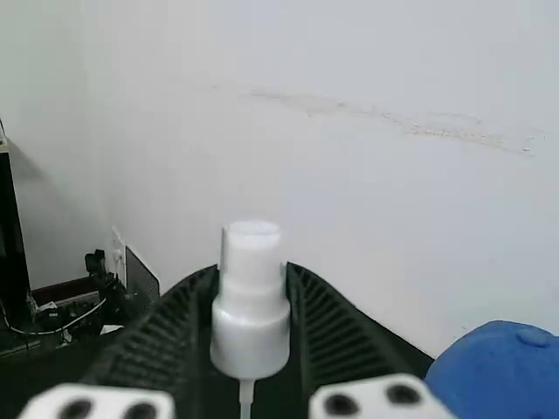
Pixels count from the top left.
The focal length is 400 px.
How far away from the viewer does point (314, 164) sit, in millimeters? 532 millimeters
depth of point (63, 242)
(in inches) 61.9 inches
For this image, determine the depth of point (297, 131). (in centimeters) 55.0 centimeters
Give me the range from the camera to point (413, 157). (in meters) 0.414 meters
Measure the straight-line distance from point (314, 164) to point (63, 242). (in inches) 54.4 inches
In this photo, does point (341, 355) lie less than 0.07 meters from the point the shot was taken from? no
